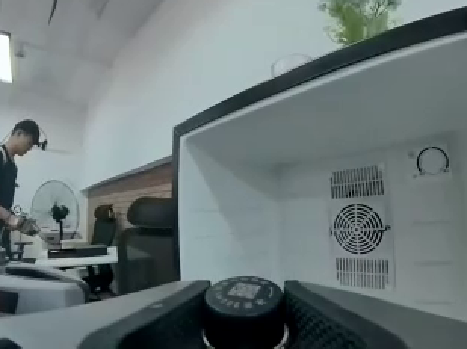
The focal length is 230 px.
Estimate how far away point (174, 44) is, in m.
1.562
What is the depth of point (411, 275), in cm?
28.8
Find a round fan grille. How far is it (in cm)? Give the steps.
Location: (358, 224)
Opposite edges: (340, 210), (377, 247)
Size in the image = sqrt((377 - 340)^2 + (247 - 210)^2) = 52 px
Actual size ≈ 8.5 cm
Distance = focal length * actual size / size in the image = 230 * 8.5 / 52 = 37.6 cm
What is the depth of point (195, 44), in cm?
135.0
